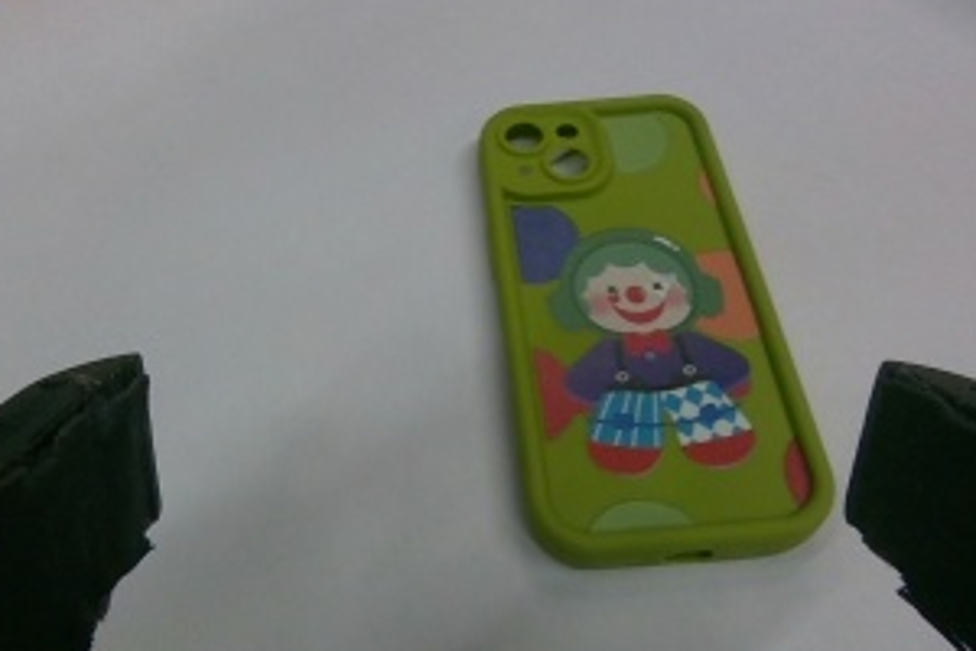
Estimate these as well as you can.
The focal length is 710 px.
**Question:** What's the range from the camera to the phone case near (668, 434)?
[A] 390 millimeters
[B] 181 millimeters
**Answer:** [B] 181 millimeters

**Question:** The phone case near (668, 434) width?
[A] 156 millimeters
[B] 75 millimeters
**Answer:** [B] 75 millimeters

